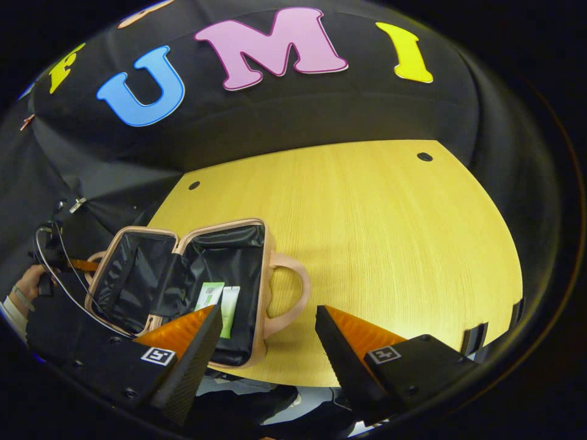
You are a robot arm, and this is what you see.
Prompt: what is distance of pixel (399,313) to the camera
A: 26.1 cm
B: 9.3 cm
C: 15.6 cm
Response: A

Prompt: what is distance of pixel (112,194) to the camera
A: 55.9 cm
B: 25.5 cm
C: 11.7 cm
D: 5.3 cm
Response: A

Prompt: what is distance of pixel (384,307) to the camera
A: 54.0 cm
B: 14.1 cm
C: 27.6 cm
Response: C

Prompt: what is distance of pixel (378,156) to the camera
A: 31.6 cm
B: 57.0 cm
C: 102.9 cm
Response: B

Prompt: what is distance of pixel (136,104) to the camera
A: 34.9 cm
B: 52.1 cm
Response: A

